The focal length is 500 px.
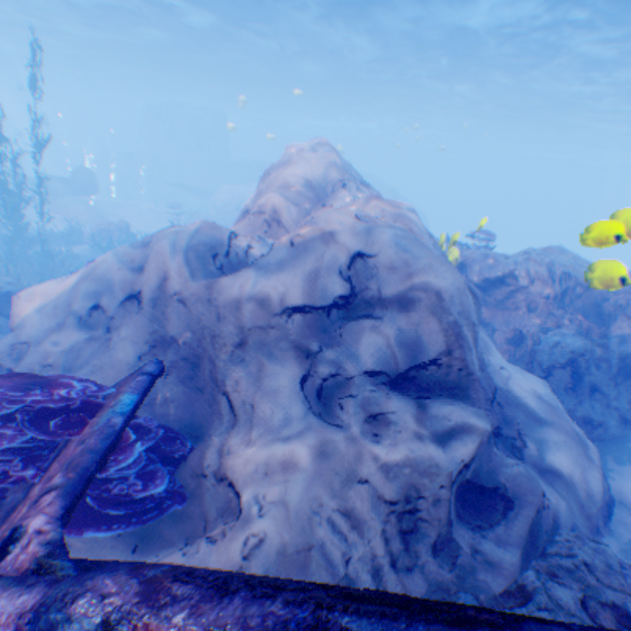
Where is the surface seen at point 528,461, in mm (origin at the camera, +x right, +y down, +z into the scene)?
(2946, 2028, 6489)

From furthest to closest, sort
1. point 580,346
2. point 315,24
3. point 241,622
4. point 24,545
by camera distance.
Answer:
point 315,24 → point 580,346 → point 24,545 → point 241,622

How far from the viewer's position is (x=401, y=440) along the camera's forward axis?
488 centimetres

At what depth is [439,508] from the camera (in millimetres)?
4696

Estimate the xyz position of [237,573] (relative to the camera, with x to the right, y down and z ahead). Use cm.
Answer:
(-40, 132, 244)

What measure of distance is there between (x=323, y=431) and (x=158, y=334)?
10.2 ft

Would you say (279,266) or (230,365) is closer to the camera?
(230,365)

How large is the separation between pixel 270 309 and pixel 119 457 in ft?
7.40

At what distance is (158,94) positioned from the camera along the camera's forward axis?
60997 mm

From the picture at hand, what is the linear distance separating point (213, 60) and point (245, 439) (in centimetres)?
4089

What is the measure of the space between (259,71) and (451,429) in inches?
1666

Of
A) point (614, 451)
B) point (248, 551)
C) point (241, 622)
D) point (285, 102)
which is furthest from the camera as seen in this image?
point (285, 102)

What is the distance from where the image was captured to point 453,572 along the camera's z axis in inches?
181

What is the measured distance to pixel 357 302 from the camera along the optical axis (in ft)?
20.3

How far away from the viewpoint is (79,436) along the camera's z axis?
4700 millimetres

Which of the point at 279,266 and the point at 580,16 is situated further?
the point at 580,16

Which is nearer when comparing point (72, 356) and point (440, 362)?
point (440, 362)

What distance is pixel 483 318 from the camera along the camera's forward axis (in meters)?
11.8

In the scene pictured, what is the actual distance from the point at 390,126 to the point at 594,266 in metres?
59.5

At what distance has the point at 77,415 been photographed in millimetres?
4943

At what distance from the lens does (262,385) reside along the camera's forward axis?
5490 mm

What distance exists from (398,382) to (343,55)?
33.1 meters

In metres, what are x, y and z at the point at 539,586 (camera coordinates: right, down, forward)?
(1.67, 2.03, 3.39)
